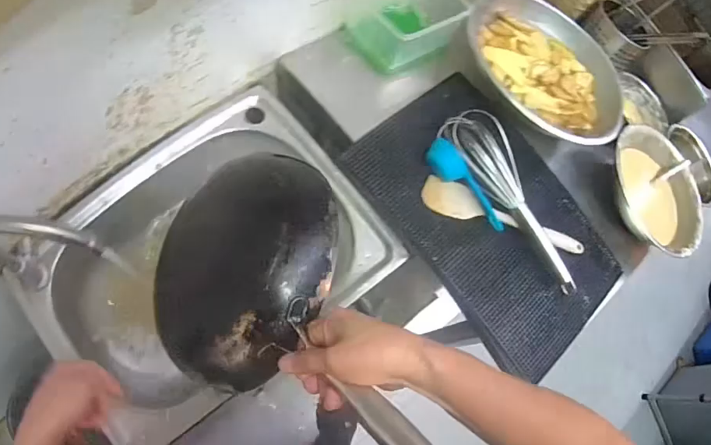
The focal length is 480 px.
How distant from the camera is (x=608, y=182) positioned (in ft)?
2.593

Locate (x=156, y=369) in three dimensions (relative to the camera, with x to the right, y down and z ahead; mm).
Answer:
(-310, 222, 674)

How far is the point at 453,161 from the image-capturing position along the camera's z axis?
0.653 m

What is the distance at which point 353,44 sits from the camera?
736 millimetres

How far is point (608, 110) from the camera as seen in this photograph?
756 millimetres

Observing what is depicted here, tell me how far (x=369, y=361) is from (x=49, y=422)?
0.984 feet

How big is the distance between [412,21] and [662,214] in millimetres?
537

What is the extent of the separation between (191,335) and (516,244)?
18.32 inches

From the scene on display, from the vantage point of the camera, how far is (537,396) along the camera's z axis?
33.1 centimetres

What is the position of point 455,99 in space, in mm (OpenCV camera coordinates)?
(160, -199, 734)

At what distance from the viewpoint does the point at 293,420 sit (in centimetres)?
126.8

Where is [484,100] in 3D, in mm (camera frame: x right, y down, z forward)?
(215, -209, 762)

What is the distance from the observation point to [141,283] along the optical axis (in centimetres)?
69.3

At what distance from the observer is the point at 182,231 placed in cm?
50.4

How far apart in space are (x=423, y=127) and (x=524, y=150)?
0.178m

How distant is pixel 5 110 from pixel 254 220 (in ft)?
0.919

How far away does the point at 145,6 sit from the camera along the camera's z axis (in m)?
0.413
